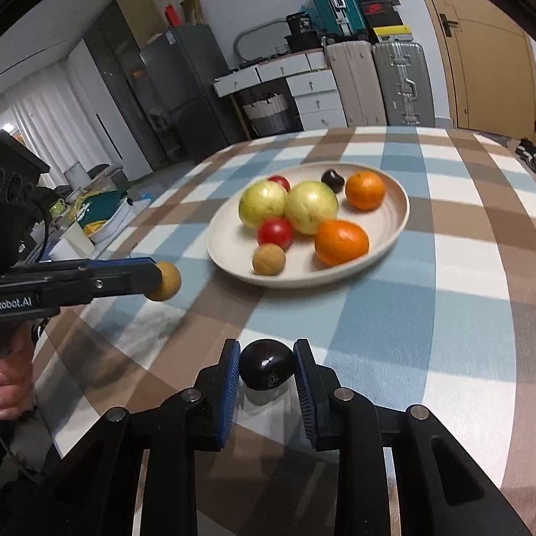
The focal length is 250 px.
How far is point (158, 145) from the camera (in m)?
2.42
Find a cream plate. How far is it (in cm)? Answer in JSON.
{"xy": [231, 243], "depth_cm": 25.9}
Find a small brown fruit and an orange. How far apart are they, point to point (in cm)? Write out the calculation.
Small brown fruit: at (268, 257), depth ≈ 19.4 cm
Orange: at (341, 240), depth ≈ 16.7 cm
Gap across the image ≈ 5.1 cm
Depth gap = 19.4 - 16.7 = 2.7 cm
Distance = √(gap across the image² + depth gap²) = √(5.1² + 2.7²) = 5.8 cm
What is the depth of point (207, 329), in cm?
19.9
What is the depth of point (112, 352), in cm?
21.7
